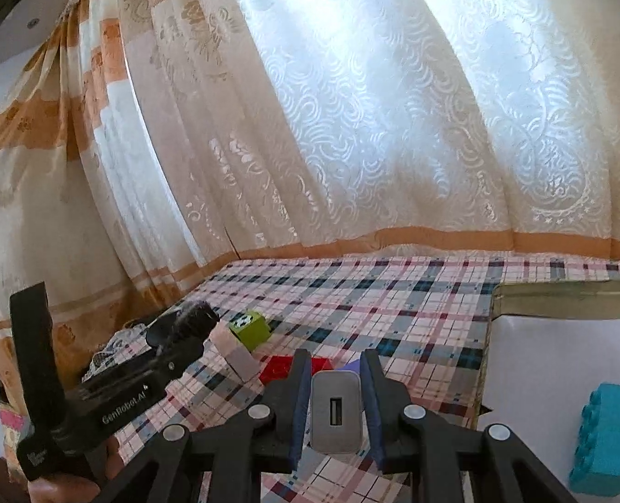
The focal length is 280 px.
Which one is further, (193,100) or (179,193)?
(179,193)

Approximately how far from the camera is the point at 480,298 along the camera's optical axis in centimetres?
26.4

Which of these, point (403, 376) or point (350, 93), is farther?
point (350, 93)

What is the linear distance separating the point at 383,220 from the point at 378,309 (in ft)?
0.558

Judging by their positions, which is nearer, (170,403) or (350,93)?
(170,403)

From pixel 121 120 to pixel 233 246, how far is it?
558 mm

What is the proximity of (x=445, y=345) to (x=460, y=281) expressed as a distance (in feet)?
0.363

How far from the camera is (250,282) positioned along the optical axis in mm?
541

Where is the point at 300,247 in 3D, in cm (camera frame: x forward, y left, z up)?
(55.6, 1.9, 0.9)

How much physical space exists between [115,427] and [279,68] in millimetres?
445

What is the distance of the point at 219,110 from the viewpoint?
0.477 meters

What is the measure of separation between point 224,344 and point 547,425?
12.06 inches

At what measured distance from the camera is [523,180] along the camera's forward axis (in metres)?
0.260

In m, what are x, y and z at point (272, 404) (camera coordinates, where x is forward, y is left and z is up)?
(0.080, 0.013, -0.048)

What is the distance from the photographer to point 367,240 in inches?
17.90

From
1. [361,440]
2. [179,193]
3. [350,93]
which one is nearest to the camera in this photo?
[361,440]

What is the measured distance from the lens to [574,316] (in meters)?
0.162

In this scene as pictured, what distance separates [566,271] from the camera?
9.15 inches

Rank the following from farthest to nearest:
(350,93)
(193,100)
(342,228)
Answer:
1. (193,100)
2. (342,228)
3. (350,93)

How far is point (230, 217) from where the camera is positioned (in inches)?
24.88

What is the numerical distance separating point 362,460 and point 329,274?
12.47 inches

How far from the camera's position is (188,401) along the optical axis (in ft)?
0.896

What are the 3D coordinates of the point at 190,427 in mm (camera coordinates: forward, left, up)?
(233, 129, -177)
